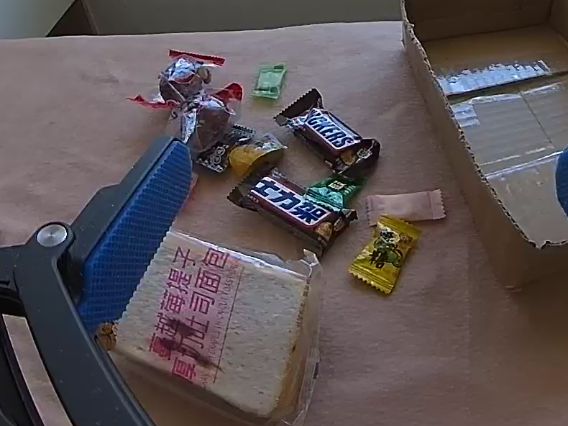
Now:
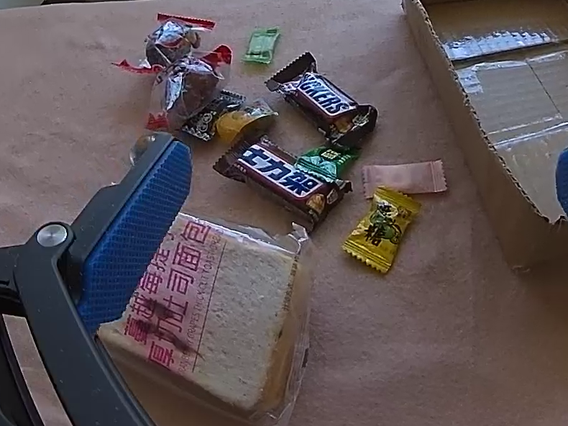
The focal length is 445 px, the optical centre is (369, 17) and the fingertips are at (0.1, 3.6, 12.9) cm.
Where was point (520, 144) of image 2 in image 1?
[513, 174]
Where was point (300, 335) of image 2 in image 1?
[311, 350]
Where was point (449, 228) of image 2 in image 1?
[446, 252]
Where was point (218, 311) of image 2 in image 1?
[237, 328]
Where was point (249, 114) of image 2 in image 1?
[260, 148]
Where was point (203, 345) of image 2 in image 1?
[223, 360]
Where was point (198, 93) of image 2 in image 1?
[211, 128]
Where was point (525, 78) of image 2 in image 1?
[518, 110]
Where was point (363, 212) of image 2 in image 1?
[367, 238]
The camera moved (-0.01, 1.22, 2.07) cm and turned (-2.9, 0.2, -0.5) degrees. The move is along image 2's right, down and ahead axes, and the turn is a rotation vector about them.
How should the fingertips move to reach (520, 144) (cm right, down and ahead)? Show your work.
Same point in image 1: (513, 174)
Lens distortion: too large to triangulate
Depth by eye ≈ 26.6 cm
Right of the camera ≈ 9.7 cm
Down from the camera ≈ 8.2 cm
From the fingertips = (right, down, depth) − fingertips = (9.7, 8.2, 26.6) − (0.1, 3.6, 12.9) = (9.6, 4.6, 13.7) cm
Would closing now pinch that exact spot? no
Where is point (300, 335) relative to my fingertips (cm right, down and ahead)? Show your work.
Same point in image 1: (311, 350)
Lens distortion: too large to triangulate
Depth by eye ≈ 16.8 cm
Right of the camera ≈ -3.3 cm
Down from the camera ≈ 15.0 cm
From the fingertips = (right, down, depth) − fingertips = (-3.3, 15.0, 16.8) − (0.1, 3.6, 12.9) = (-3.4, 11.4, 3.9) cm
Would closing now pinch that exact spot? no
